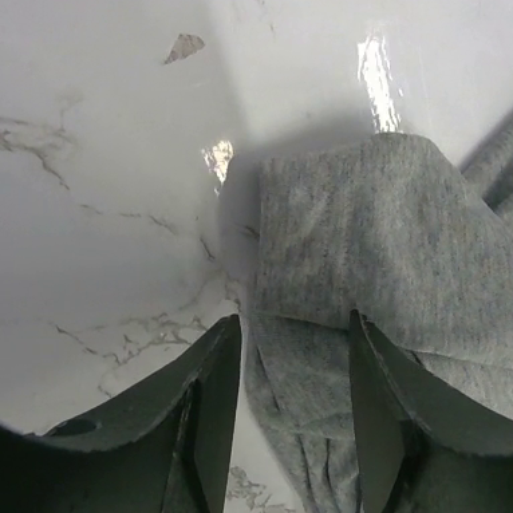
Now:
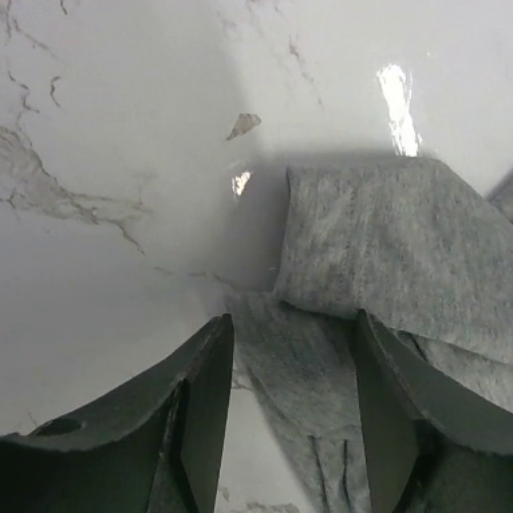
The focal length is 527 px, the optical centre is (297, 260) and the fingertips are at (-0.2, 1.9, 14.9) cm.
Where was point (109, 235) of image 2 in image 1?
[25, 165]
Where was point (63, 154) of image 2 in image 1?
out of view
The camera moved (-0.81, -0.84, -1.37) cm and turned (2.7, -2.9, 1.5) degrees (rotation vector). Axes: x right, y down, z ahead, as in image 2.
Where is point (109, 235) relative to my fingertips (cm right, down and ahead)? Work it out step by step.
In image 1: (25, 165)
Lens distortion: small
With the camera's turn undone = (25, 165) rotated by (-2.7, 2.9, -1.5) degrees = (58, 199)
Parallax in x = 58 - 109 = -51 px
Pixels from centre = 58 - 297 = -239 px
Depth = (focal length * move right - pixels from centre * move ahead) / parallax = (527 * (-0.81) - (-239) * (-1.37)) / (-51) = (-426.87 - 327.43) / (-51) = -754.3 / (-51) = 14.8 cm
Right of the camera = (x - centre x) * depth / focal length = (109 - 297) * 14.8 / 527 = -5.3 cm
Down from the camera = (y - centre y) * depth / focal length = (235 - 260) * 14.8 / 527 = -0.7 cm
From the fingertips = (right, down, depth) - fingertips = (-5.3, -0.7, 14.8) - (-0.2, 1.9, 14.9) = (-5.1, -2.6, -0.1) cm
Between the fingers? no
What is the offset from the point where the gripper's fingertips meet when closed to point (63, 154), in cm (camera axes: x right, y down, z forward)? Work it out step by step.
In image 1: out of view, so can't triangulate
Depth: about 13.3 cm
Right of the camera = (x - centre x) * depth / focal length = (63 - 297) * 13.3 / 527 = -5.9 cm
Down from the camera = (y - centre y) * depth / focal length = (154 - 260) * 13.3 / 527 = -2.7 cm
From the fingertips = (right, down, depth) - fingertips = (-5.9, -2.7, 13.3) - (-0.2, 1.9, 14.9) = (-5.7, -4.6, -1.6) cm
Between the fingers? no
